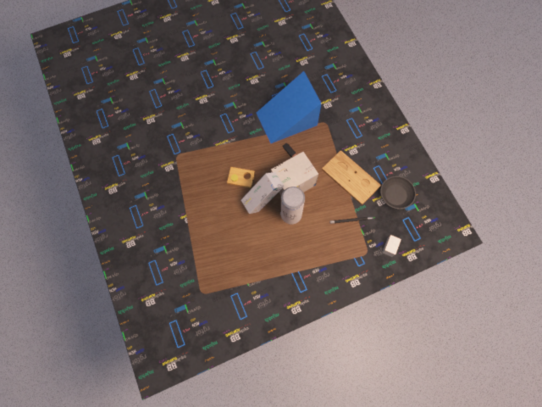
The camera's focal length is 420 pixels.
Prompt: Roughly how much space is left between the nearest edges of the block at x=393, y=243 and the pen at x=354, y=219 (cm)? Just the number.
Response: 6

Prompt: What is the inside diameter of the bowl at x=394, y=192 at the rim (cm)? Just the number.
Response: 8

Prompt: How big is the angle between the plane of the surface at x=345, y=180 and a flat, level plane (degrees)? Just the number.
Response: 0

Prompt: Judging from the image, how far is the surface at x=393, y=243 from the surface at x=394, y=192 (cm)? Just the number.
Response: 14

